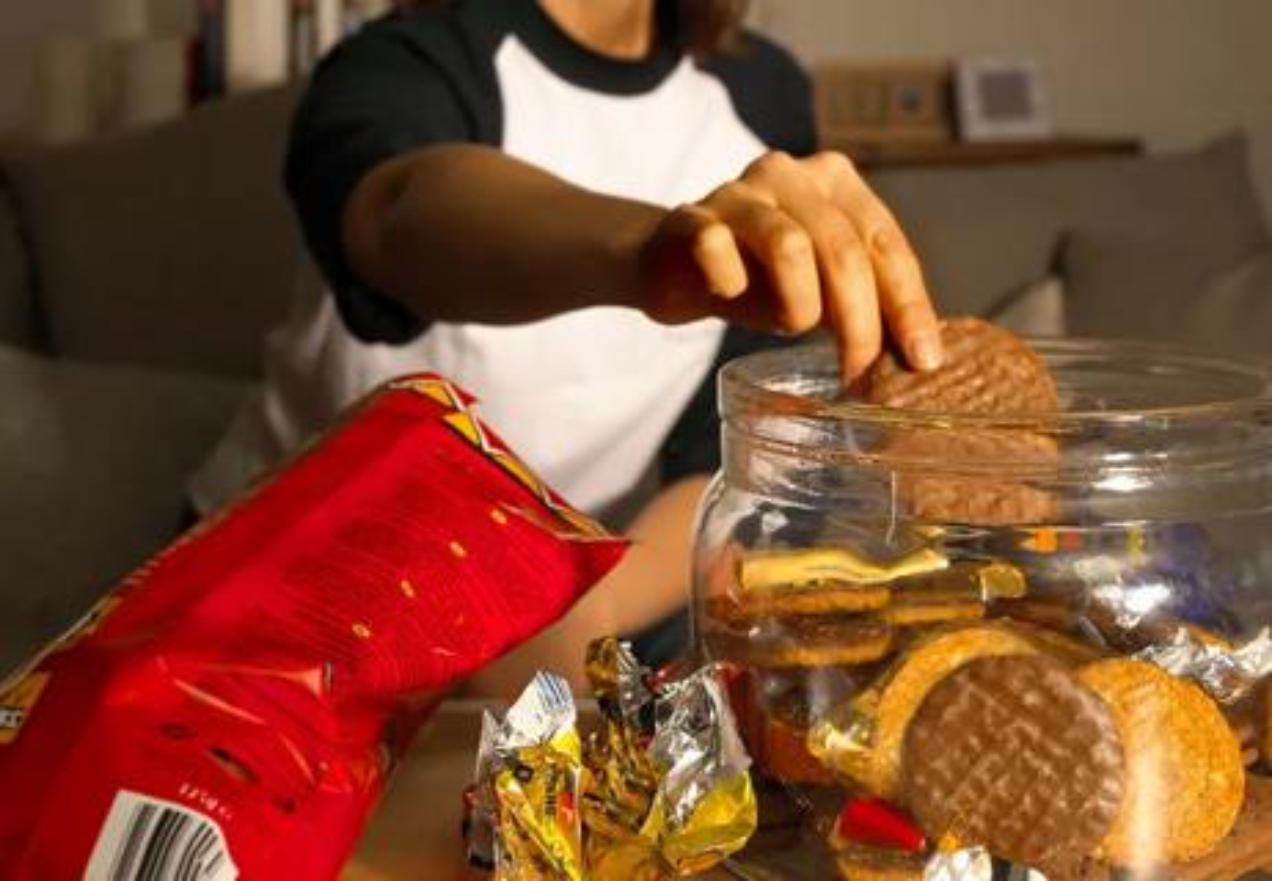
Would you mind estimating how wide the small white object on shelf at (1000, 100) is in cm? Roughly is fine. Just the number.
12
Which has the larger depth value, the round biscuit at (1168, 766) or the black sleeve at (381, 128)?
black sleeve
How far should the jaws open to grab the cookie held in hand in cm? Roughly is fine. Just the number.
7
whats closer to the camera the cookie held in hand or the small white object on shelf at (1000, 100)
cookie held in hand
